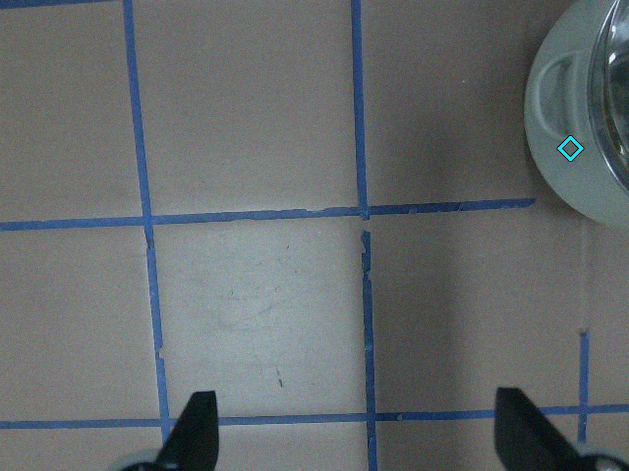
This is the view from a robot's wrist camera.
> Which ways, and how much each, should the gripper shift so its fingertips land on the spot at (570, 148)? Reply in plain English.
You'd move 21.0 cm right, 10.9 cm up and 24.9 cm forward.
